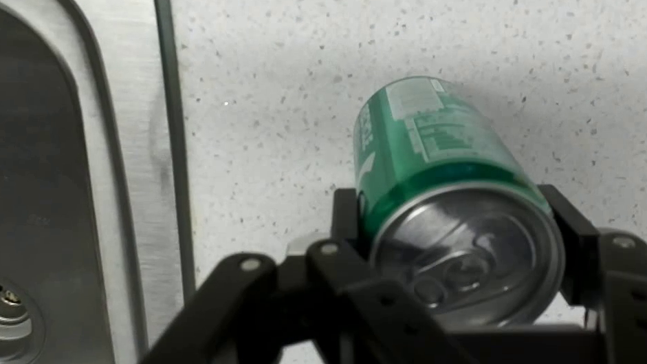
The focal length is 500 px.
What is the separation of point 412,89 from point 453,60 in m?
0.056

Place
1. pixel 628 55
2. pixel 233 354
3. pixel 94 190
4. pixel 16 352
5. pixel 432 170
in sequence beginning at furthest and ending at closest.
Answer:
pixel 16 352 > pixel 94 190 > pixel 628 55 > pixel 432 170 > pixel 233 354

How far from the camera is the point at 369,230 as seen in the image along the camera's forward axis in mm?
138

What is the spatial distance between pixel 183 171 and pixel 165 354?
0.595 ft

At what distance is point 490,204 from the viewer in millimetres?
133

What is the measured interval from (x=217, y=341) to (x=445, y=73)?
0.609 feet

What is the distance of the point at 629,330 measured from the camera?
8.6 centimetres

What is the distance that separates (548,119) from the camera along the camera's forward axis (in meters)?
0.249

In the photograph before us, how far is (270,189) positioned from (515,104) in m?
0.133

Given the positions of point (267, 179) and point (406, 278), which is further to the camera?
point (267, 179)

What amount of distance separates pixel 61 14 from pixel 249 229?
0.136m

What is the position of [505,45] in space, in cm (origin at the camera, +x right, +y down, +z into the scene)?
(8.7, -6.5, 23.5)

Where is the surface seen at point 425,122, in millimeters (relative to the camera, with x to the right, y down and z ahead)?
(34, -20, 165)

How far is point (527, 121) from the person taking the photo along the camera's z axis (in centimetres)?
25.0

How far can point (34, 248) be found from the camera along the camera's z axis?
0.430m

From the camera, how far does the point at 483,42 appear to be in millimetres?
235

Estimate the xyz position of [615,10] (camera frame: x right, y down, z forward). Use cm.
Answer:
(13.7, -8.0, 22.7)

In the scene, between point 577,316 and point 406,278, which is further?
point 577,316

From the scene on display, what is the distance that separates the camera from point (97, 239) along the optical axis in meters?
0.284

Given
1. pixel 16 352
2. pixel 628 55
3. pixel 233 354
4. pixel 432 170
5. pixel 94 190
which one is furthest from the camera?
pixel 16 352

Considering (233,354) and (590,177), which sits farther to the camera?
(590,177)

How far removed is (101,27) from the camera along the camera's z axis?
0.236 metres

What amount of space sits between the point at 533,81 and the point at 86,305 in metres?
0.404
